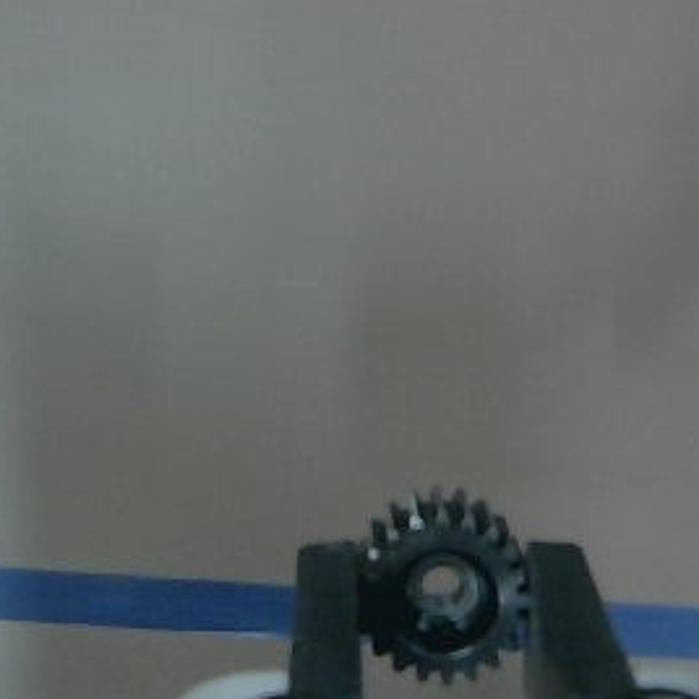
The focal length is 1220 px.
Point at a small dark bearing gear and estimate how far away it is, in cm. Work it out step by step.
Pixel: (447, 585)
Edges: (444, 499), (444, 679)
Size in the image = 679 - 499 = 180 px
Real size ≈ 2.3 cm
Depth = focal length * real size / size in the image = 1220 * 2.3 / 180 = 15.6 cm
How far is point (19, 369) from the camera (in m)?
0.216
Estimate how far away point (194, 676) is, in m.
0.222
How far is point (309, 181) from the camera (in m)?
0.209
